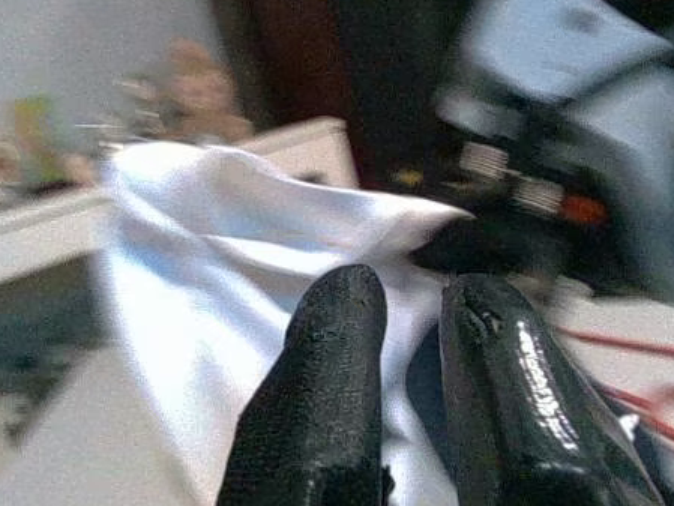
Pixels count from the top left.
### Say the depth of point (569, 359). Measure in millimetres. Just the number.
72

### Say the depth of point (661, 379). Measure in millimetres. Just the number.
398

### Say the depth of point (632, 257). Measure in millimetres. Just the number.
178

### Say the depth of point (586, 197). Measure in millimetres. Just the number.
177

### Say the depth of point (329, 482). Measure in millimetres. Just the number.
57

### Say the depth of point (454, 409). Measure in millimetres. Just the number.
78

